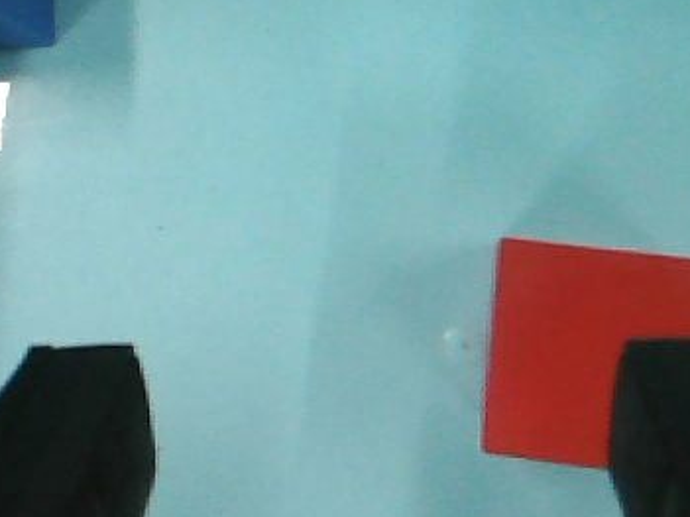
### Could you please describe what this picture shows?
A pale blue surface is seen from above, with a red block at the right, part of a blue object in the top left corner, and two dark gripper fingers at the lower edges.

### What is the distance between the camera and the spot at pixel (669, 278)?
16.2 cm.

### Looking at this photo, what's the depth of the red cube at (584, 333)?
16.6 cm.

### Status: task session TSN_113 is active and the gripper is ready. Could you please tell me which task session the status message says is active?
TSN_113

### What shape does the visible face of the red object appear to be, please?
Roughly square

